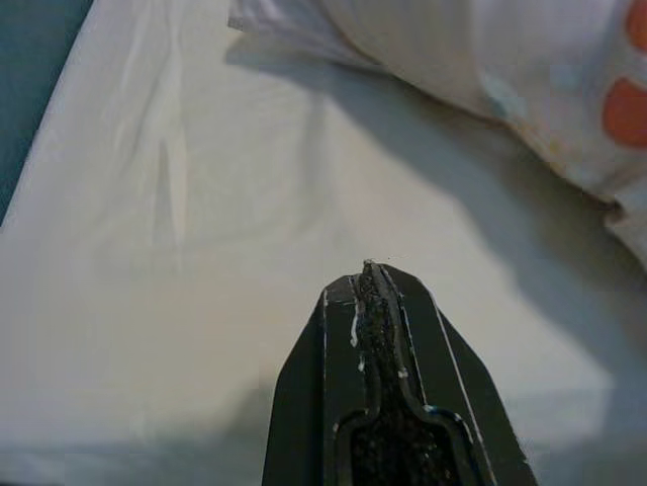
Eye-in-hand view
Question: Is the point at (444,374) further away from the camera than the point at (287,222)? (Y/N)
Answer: N.

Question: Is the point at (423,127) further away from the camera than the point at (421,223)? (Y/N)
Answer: Y.

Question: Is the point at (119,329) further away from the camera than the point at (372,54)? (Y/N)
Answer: N.

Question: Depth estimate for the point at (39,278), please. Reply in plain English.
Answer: Maybe 280 mm.

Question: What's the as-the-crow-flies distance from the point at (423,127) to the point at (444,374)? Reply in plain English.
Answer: They're about 256 mm apart.

